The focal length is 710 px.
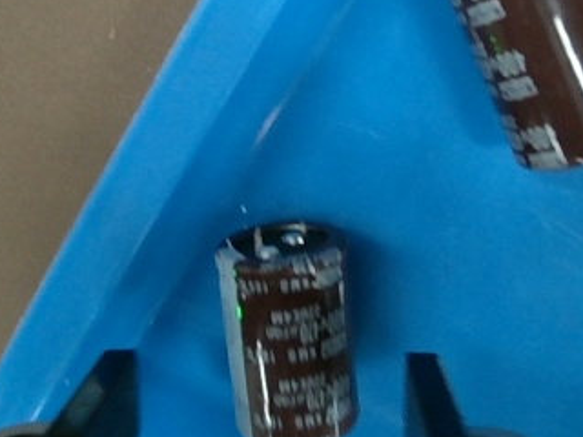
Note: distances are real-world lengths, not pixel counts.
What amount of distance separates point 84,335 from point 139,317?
22 millimetres

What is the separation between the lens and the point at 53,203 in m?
0.183

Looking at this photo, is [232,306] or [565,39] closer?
[565,39]

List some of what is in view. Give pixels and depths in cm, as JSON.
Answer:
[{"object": "short brown cylindrical capacitor", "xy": [292, 335], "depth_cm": 15.5}]

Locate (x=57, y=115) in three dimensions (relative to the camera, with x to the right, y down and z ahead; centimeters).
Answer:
(-5.8, -2.6, 17.5)

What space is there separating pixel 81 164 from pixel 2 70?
0.098 feet

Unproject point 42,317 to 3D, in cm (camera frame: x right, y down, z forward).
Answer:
(-5.3, 2.1, 15.6)

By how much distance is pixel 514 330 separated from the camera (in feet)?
0.590

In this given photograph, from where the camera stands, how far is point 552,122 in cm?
13.5

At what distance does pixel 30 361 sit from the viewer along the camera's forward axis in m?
0.159

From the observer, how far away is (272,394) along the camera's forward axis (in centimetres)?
16.0

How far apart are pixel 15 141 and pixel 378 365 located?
10.9 centimetres

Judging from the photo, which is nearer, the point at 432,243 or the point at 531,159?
the point at 531,159

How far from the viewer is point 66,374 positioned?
0.529 feet

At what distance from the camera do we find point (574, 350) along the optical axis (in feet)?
0.590

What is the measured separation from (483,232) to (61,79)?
4.33 inches

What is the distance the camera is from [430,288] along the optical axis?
178 mm

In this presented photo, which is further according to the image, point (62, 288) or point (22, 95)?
point (22, 95)
